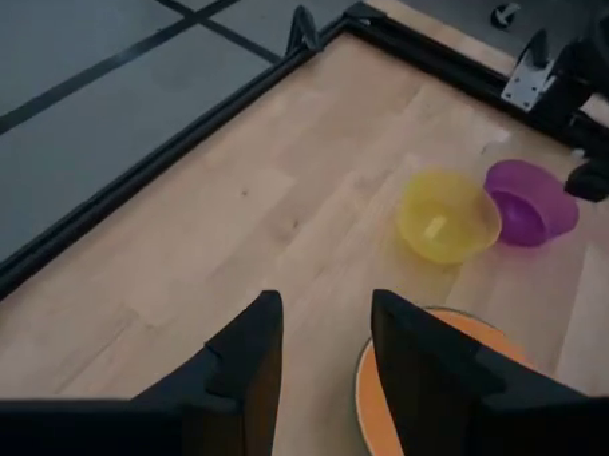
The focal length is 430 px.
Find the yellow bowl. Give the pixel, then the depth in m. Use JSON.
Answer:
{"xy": [447, 217], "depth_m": 0.543}

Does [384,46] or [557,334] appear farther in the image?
[384,46]

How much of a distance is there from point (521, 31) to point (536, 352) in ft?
7.71

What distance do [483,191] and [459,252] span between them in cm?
7.9

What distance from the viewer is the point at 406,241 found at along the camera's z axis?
507 mm

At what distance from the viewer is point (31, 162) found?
4.217 ft

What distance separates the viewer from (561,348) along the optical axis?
0.47 meters

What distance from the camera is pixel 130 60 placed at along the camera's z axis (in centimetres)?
161.2

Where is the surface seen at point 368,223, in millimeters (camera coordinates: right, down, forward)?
(75, -4, 511)

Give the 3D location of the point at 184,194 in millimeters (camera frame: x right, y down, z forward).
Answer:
(-135, -37, 481)

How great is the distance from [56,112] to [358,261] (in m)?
1.35

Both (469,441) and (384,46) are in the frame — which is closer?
(469,441)

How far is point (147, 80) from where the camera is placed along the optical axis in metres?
1.57

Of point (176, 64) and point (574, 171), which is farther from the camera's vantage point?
point (176, 64)

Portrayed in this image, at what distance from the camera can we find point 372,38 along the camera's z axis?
0.74 meters

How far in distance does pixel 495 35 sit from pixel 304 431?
2.42 m

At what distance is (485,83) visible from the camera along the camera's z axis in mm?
715

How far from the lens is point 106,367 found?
361mm
